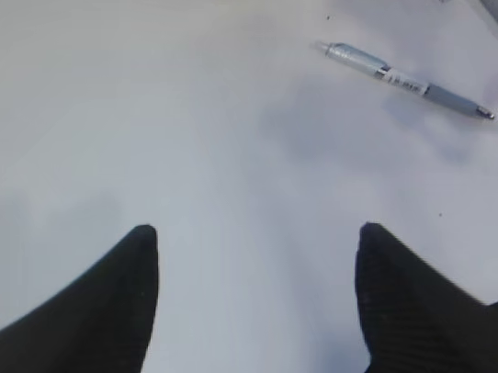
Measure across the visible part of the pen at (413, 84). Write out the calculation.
Actual span ~ 14.8 cm
Edges: (317, 42), (493, 119)
Span in the image = sqrt((493 - 317)**2 + (119 - 42)**2) = 192 px
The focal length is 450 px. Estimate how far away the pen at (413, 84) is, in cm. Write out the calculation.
Depth = focal length * actual span / span in the image = 450 * 14.8 / 192 = 34.7 cm
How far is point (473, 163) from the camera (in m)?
0.35
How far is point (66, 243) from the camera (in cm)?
33.2
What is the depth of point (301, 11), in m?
0.38
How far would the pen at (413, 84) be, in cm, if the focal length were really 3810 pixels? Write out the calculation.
Depth = focal length * actual span / span in the image = 3810 * 14.8 / 192 = 293.7 cm
